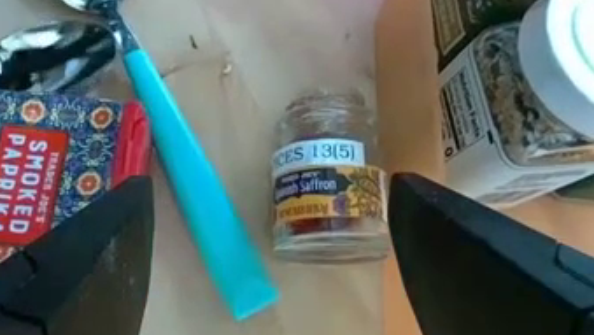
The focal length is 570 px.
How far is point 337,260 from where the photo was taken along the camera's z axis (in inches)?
8.56

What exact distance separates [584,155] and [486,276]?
0.099 meters

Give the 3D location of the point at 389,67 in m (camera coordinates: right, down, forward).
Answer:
(0.037, -0.041, 0.236)

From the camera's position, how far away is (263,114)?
0.783 ft

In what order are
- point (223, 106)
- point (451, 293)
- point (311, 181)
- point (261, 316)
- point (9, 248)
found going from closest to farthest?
point (451, 293)
point (9, 248)
point (311, 181)
point (261, 316)
point (223, 106)

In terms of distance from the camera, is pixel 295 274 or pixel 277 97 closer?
pixel 295 274

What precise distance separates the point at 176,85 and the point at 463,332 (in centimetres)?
17.5

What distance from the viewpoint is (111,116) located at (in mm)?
182

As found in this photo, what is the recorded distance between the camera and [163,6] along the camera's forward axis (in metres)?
0.244

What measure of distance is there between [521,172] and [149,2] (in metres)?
0.165

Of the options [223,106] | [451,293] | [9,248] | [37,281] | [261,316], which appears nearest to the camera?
[37,281]

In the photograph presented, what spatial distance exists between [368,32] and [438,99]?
7.8cm

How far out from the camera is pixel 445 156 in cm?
19.2

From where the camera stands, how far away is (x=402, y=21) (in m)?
0.222

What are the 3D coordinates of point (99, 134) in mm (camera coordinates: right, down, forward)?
(-64, -11, 180)

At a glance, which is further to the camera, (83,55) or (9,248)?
(83,55)

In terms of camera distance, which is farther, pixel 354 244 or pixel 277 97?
pixel 277 97

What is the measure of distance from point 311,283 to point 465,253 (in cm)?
14.3

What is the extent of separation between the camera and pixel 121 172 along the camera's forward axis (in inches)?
6.92

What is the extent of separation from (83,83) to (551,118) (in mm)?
168

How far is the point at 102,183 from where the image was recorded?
174 mm

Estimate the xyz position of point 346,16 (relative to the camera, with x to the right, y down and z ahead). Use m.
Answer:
(0.022, -0.070, 0.262)

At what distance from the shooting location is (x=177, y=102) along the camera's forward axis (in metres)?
0.232
